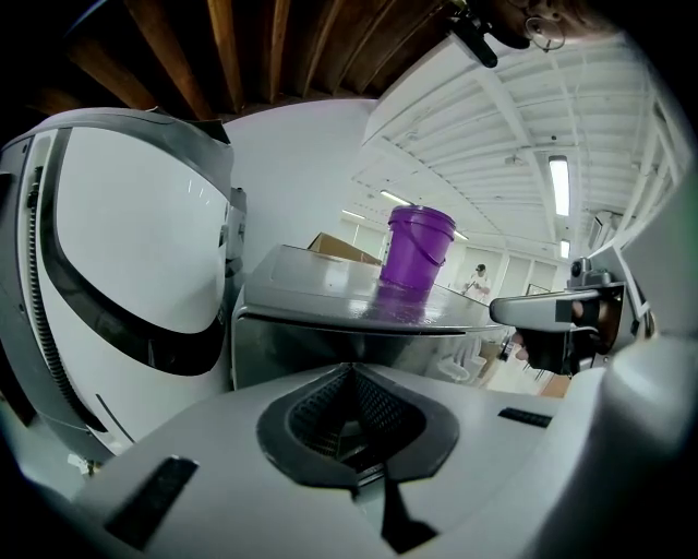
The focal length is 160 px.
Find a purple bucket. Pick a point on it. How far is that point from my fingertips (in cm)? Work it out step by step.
Where the fingertips would meet: at (360, 356), depth ≈ 11.0 cm
Purple bucket: at (416, 249), depth ≈ 33.1 cm
Ahead = object depth - fingertip depth = 33.1 - 11.0 = 22.1 cm
Right of the fingertips ≈ 13.3 cm
Down from the fingertips ≈ -11.9 cm
Total distance = √(ahead² + right² + down²) = √(22.1² + 13.3² + (-11.9)²) = 28.4 cm
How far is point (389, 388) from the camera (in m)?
0.07
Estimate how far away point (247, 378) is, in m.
0.10
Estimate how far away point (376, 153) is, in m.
2.16
